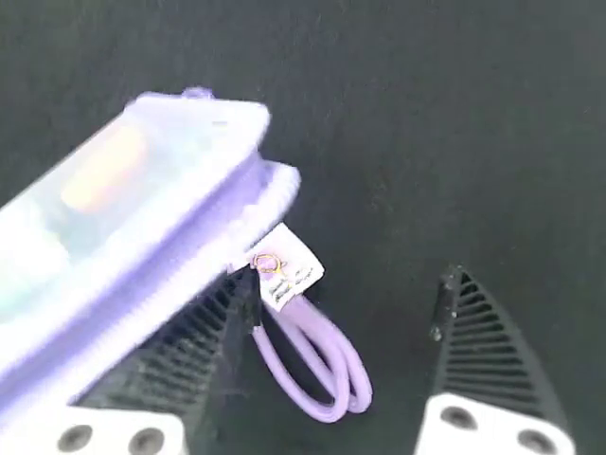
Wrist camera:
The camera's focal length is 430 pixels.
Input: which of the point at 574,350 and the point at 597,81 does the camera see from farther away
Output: Probably the point at 597,81.
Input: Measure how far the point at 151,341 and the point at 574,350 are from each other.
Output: Straight line: 21.1 centimeters.
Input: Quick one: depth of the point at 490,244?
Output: Depth: 22.2 centimeters.
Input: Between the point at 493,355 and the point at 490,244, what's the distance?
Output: Roughly 13.7 centimeters in a straight line.
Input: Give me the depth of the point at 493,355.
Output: About 9.9 centimeters from the camera.
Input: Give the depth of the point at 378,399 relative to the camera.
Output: That's 20.3 centimeters.
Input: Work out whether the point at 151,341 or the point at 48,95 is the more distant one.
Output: The farther one is the point at 48,95.
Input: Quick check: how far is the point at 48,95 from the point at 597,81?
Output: Roughly 30.5 centimeters.
